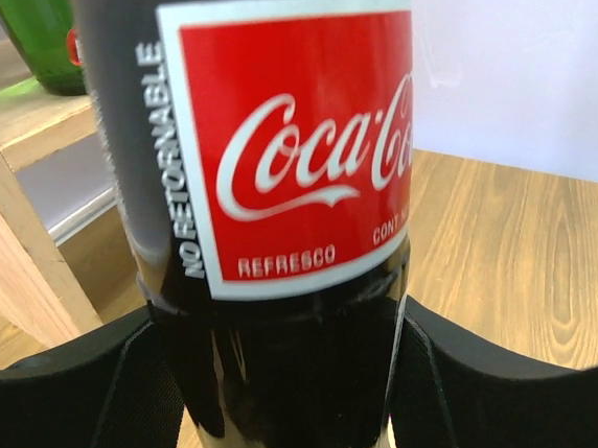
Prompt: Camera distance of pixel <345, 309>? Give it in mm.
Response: 77 mm from the camera.

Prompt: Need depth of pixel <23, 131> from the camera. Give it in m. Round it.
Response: Pixel <23, 131> sits about 0.20 m away.

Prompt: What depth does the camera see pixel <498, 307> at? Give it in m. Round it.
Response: Maybe 0.36 m.

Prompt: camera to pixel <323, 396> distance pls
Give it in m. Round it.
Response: 0.08 m or so.

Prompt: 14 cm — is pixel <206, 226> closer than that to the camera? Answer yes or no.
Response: Yes.

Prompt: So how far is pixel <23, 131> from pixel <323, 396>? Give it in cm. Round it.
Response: About 20 cm apart.

